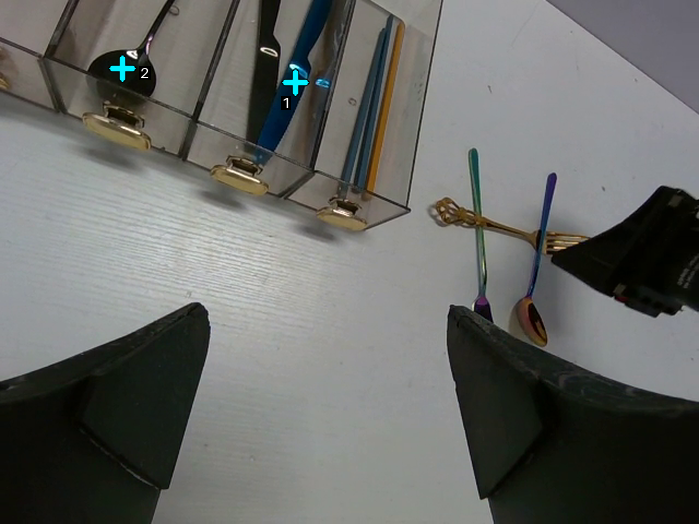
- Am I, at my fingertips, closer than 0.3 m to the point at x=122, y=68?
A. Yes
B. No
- A
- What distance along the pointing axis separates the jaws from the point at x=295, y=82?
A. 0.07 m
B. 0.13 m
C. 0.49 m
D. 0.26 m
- D
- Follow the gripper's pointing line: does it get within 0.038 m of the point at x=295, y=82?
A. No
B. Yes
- A
